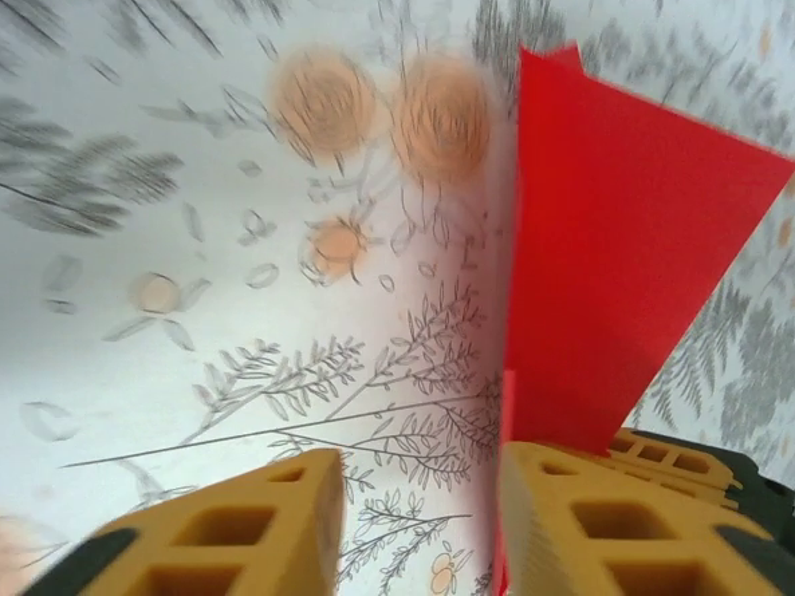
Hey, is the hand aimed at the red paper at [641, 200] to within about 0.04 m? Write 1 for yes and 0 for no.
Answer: 0
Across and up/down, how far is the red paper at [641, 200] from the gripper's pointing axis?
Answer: right: 0.058 m, up: 0.030 m
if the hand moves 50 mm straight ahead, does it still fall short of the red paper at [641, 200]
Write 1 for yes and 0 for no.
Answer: 1
